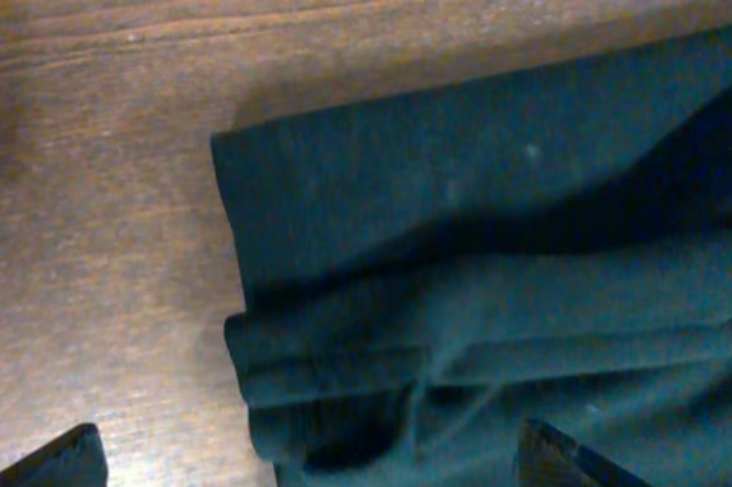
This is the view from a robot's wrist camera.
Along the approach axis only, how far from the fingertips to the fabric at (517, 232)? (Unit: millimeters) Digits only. 55
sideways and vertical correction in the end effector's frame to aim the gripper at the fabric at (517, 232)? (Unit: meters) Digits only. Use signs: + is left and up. -0.056, 0.023
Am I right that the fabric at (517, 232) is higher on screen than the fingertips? yes
